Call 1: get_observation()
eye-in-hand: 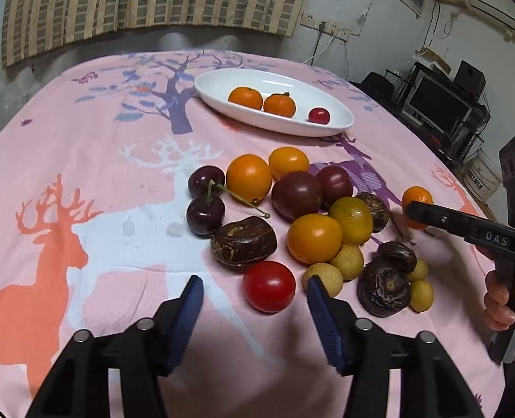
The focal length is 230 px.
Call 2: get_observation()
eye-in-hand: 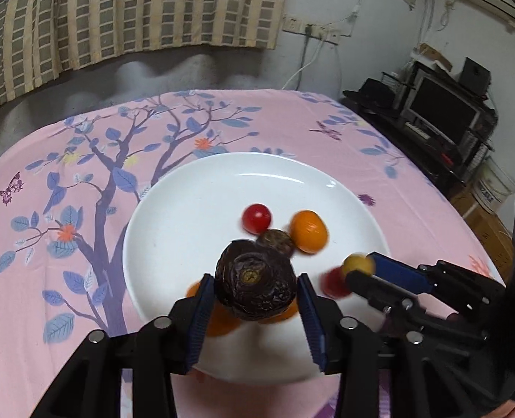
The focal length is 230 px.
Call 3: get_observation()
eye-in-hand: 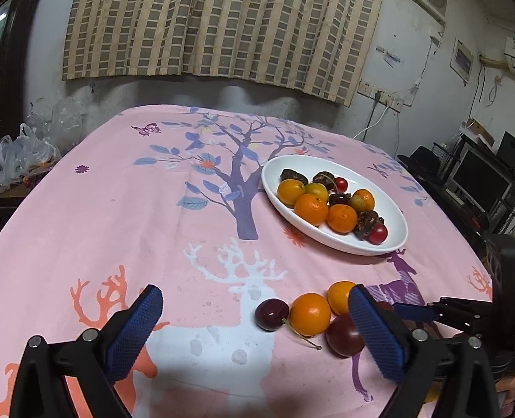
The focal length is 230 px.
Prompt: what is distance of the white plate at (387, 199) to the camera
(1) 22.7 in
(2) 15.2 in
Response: 2

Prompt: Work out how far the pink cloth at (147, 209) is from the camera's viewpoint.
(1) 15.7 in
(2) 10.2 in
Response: 2

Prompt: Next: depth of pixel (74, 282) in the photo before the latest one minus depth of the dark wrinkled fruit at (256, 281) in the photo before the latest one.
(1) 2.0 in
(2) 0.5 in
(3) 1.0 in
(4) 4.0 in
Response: 1

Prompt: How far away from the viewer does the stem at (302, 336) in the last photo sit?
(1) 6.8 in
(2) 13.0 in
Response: 1

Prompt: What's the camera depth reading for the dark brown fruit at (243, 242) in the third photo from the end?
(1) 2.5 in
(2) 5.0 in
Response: 2

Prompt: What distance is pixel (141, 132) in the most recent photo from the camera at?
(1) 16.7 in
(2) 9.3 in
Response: 1

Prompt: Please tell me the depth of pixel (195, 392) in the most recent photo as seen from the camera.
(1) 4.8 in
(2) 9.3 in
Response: 1

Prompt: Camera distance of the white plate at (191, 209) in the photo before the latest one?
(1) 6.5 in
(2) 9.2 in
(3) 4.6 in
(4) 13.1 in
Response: 2

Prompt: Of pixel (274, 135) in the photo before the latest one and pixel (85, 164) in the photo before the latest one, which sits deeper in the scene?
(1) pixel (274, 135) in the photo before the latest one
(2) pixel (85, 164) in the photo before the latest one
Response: 1

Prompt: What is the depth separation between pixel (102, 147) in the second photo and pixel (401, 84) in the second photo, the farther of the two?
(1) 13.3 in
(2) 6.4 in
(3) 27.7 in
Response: 3

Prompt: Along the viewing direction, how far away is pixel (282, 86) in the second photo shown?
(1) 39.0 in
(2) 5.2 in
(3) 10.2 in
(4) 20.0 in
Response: 1

